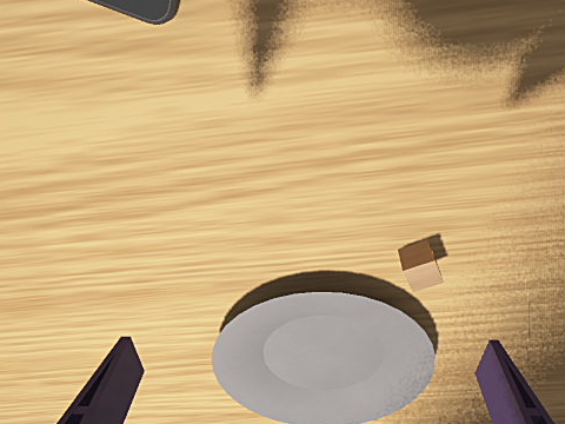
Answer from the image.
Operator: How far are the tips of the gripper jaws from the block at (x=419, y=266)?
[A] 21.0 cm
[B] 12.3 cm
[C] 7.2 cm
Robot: [B] 12.3 cm
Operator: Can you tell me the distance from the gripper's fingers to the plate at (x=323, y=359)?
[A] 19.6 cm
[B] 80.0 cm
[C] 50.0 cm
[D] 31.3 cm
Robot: [A] 19.6 cm
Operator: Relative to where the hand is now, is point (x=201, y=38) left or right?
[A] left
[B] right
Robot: [A] left
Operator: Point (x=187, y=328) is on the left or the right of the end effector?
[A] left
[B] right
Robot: [A] left
